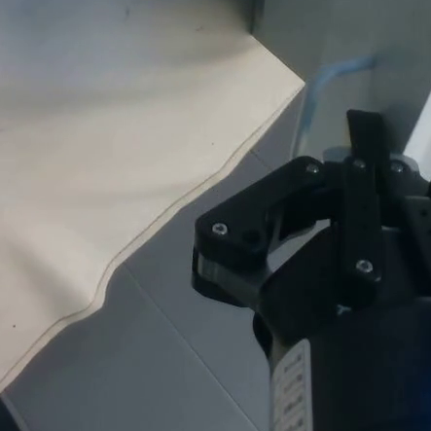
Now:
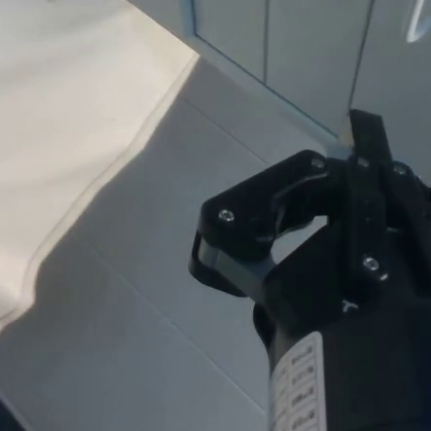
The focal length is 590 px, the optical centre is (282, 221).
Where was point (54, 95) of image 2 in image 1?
[175, 114]
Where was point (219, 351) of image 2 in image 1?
[234, 383]
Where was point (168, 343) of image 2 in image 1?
[184, 368]
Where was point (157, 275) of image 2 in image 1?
[182, 298]
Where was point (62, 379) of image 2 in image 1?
[72, 389]
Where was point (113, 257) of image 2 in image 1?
[141, 274]
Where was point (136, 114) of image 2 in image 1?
[231, 142]
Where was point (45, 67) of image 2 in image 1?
[175, 88]
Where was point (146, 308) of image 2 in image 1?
[167, 329]
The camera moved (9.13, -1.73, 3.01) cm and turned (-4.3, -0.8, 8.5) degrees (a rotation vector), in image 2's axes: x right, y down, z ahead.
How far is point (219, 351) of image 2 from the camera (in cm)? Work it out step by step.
Same point in image 1: (234, 383)
Lens distortion: small
With the camera's turn undone = (234, 383) rotated by (4.3, 0.8, -8.5) degrees = (264, 341)
Shift in x = 264 - 219 = 45 px
Pixels from centre = 264 - 282 = -18 px
Depth = (focal length * move right - pixels from centre * move ahead) / shift = (590 * 9.13 - (-18) * 3.01) / 45 = (5386.7 - (-54.18)) / 45 = 5440.88 / 45 = 120.9 cm
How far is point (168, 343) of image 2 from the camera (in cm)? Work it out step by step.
Same point in image 1: (184, 368)
Lens distortion: small
With the camera's turn undone = (184, 368) rotated by (4.3, 0.8, -8.5) degrees = (213, 334)
Shift in x = 213 - 168 = 45 px
Pixels from centre = 213 - 282 = -69 px
Depth = (focal length * move right - pixels from centre * move ahead) / shift = (590 * 9.13 - (-69) * 3.01) / 45 = (5386.7 - (-207.69)) / 45 = 5594.39 / 45 = 124.3 cm
